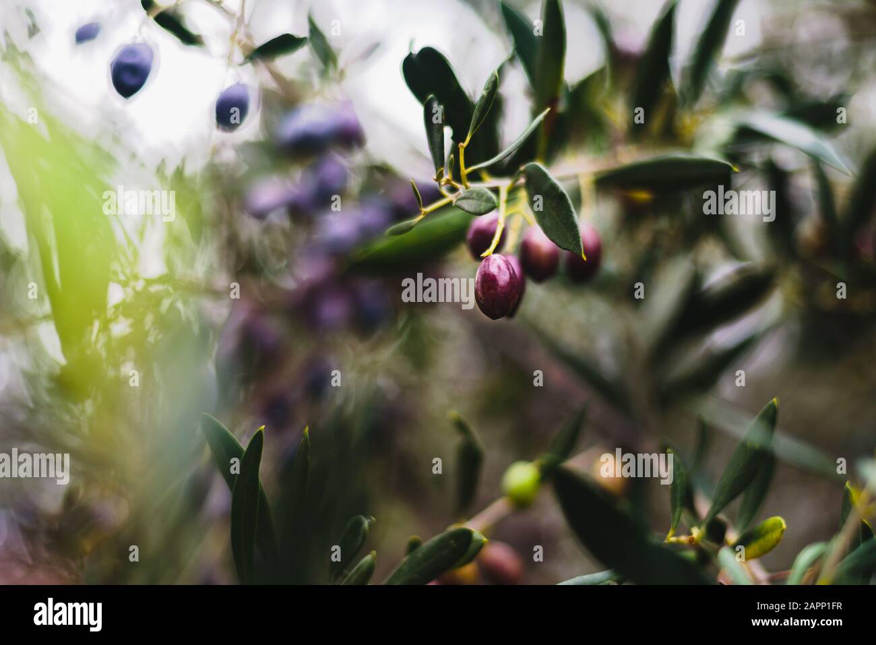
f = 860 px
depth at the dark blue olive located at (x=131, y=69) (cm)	28.7
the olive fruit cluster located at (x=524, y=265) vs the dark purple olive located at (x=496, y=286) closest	dark purple olive
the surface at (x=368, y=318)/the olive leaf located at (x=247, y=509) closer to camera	olive leaf located at (x=247, y=509)
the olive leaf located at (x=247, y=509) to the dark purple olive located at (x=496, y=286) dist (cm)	10.1
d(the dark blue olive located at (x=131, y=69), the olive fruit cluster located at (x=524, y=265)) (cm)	14.7
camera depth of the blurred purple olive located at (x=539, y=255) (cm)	27.0
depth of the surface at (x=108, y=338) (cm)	34.5
